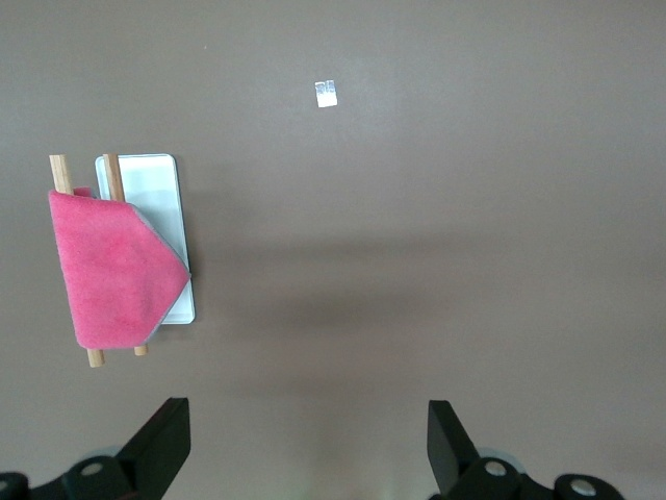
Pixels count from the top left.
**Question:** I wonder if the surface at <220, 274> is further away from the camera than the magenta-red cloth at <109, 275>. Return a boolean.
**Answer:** True

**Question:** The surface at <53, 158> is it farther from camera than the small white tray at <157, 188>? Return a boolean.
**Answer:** False

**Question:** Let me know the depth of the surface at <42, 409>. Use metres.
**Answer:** About 0.633 metres.

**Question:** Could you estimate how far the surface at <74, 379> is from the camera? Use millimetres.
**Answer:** About 619 millimetres.

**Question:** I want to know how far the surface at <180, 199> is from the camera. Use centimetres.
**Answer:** About 54.4 centimetres.

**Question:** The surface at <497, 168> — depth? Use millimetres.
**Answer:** About 525 millimetres.

